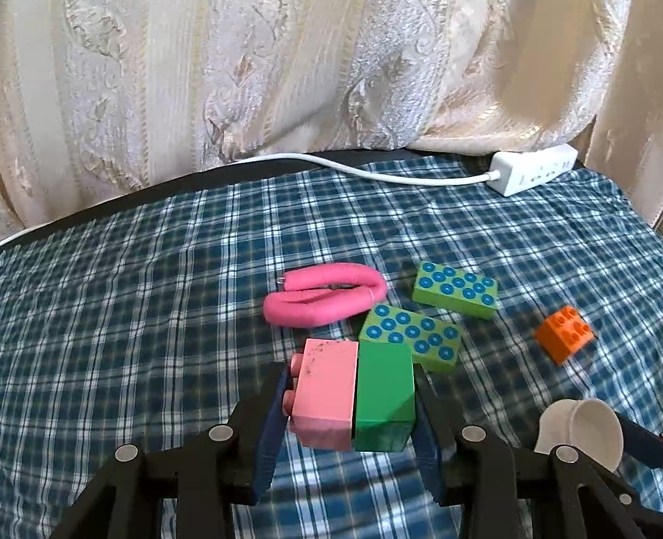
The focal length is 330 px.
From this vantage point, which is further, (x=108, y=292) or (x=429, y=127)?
(x=429, y=127)

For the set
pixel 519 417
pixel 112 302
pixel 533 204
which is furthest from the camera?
pixel 533 204

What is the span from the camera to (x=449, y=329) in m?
0.190

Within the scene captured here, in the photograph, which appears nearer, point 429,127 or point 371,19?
point 371,19

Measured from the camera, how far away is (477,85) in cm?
33.7

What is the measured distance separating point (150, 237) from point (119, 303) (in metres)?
0.083

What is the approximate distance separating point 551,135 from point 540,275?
16.7 centimetres

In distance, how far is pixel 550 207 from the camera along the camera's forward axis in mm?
313

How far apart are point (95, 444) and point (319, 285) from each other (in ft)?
0.632

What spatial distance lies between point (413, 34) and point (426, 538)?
1.170ft

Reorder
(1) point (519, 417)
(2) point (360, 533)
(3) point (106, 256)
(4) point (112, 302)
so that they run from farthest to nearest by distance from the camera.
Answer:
(3) point (106, 256) → (4) point (112, 302) → (1) point (519, 417) → (2) point (360, 533)

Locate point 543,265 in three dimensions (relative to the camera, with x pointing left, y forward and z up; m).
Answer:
(-0.190, 0.248, 0.006)

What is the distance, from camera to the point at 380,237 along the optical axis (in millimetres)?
275

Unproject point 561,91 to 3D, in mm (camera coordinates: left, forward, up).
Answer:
(-246, 249, 200)

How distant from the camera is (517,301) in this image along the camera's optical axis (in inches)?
8.71

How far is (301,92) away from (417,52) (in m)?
0.120

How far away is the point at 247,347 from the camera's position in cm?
20.3

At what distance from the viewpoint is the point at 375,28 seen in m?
0.219

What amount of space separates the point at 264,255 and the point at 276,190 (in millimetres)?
98

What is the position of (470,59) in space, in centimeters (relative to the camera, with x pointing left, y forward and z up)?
(-15.3, 28.8, 24.1)

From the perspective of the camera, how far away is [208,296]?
0.233 metres

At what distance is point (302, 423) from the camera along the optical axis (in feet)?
0.312

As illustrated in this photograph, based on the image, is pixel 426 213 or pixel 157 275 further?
pixel 426 213
